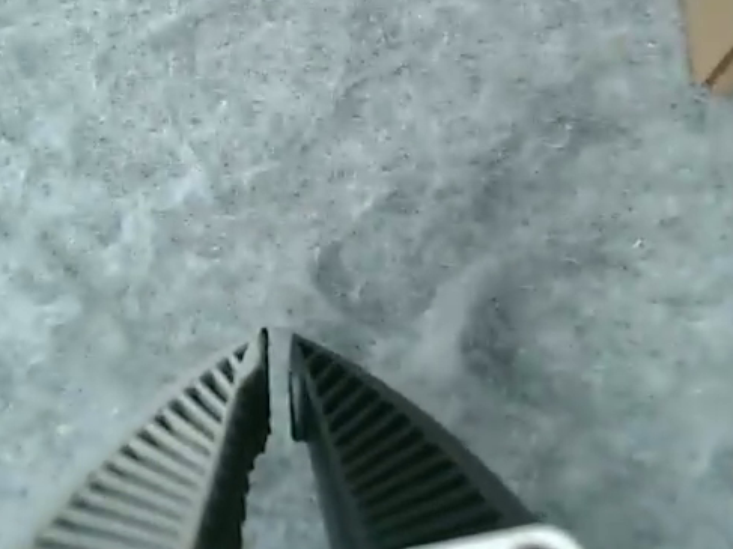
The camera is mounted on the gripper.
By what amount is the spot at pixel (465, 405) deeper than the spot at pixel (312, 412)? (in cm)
The distance from the camera to the spot at pixel (465, 405) exceeds that to the spot at pixel (312, 412) by 3.7 cm.
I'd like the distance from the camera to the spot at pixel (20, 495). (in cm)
The spot at pixel (20, 495) appears at a camera distance of 14.4 cm.
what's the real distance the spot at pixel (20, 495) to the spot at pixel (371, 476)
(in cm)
Straight-line distance, the spot at pixel (20, 495) to the spot at pixel (371, 476): 9.1 cm.
